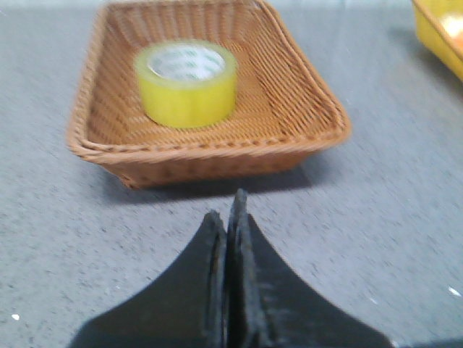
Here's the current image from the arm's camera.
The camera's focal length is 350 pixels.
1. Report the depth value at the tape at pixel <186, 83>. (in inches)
14.1 inches
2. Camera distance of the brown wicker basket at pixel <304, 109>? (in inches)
14.7 inches
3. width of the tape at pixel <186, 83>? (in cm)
10.3 centimetres
